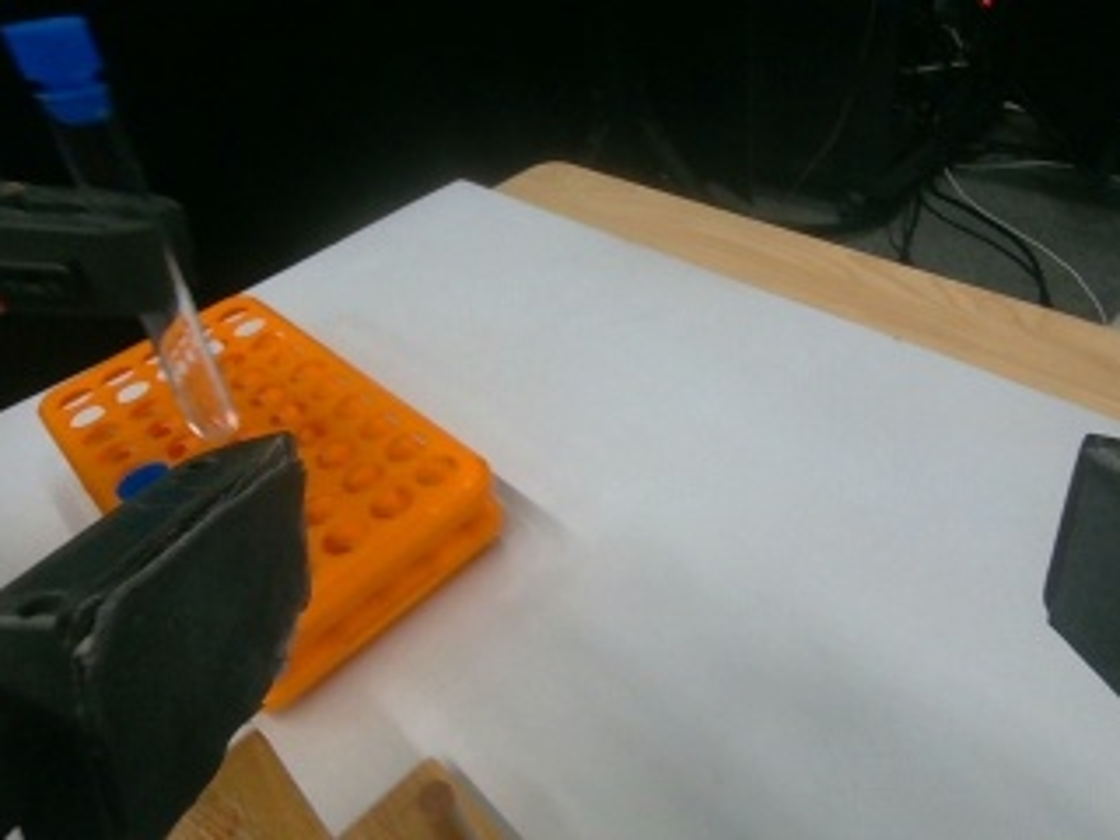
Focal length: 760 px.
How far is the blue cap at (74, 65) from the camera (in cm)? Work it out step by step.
Real size ≈ 1.5 cm
Edges: (32, 82), (97, 56)
Size in pixels = √((97 - 32)² + (82 - 56)²) = 70 px
Depth = focal length × real size / size in pixels = 760 × 1.5 / 70 = 16.3 cm
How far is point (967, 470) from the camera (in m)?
0.334
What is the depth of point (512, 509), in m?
0.356
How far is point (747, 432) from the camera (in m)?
0.372
